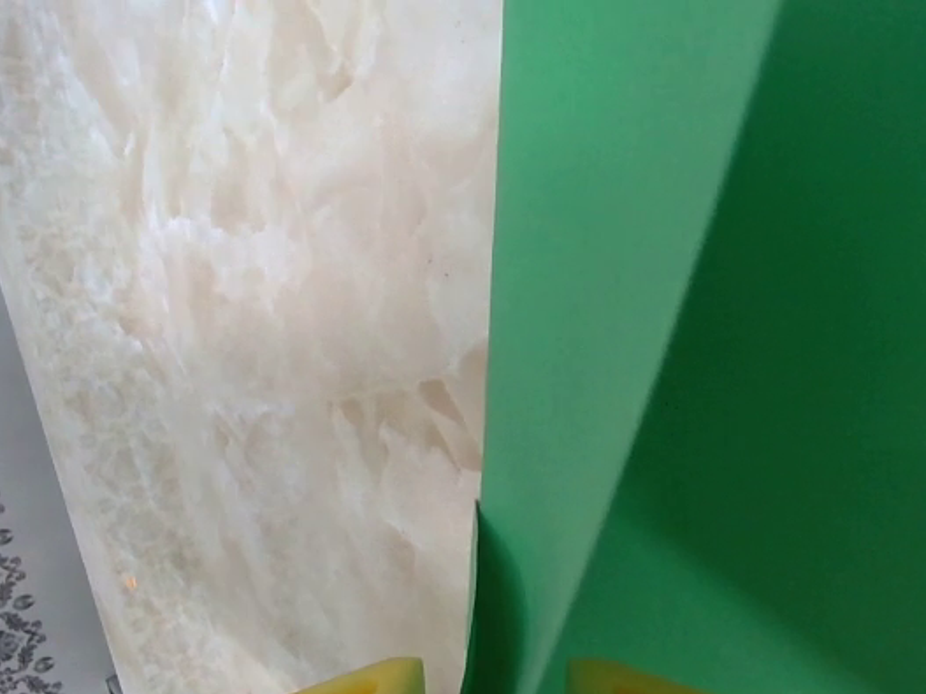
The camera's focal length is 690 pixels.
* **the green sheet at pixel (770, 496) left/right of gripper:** right
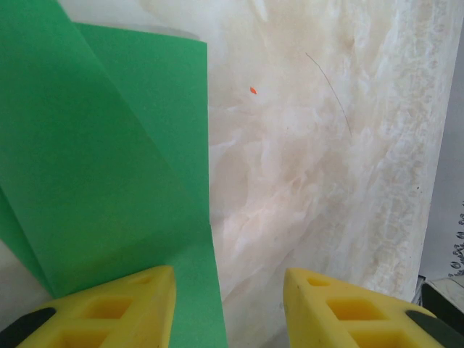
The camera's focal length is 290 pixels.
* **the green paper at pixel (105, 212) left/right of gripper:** left
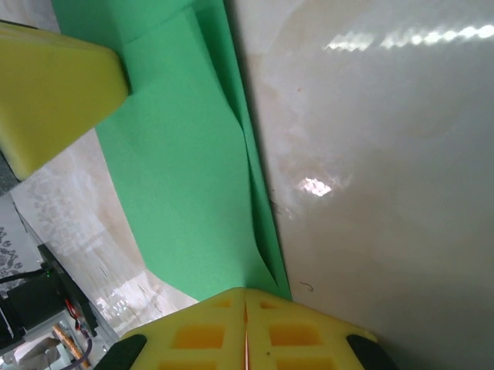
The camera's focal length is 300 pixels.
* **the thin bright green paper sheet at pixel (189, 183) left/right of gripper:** left
